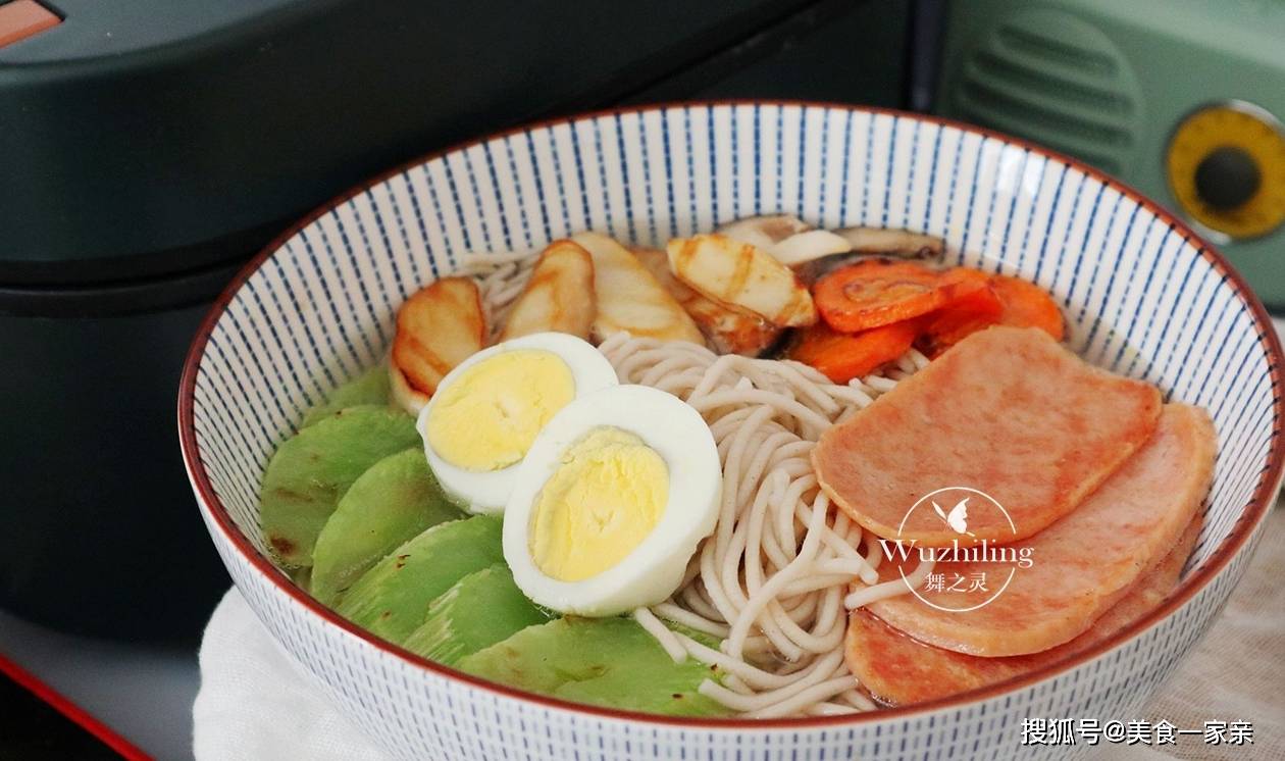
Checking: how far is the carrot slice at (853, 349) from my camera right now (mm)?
approx. 518 mm

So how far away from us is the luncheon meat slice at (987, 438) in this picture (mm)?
approx. 470 mm

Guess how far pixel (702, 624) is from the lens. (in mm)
approx. 446 mm

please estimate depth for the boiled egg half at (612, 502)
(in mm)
approx. 447 mm

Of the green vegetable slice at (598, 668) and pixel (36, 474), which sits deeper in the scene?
pixel (36, 474)

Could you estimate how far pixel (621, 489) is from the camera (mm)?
approx. 448 mm

